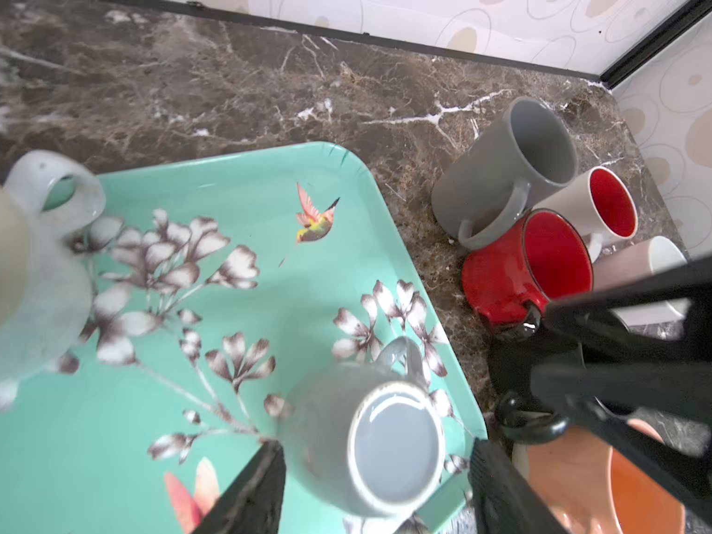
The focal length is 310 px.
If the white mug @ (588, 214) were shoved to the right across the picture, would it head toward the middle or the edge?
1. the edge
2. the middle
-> 1
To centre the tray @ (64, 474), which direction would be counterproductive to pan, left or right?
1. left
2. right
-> 2
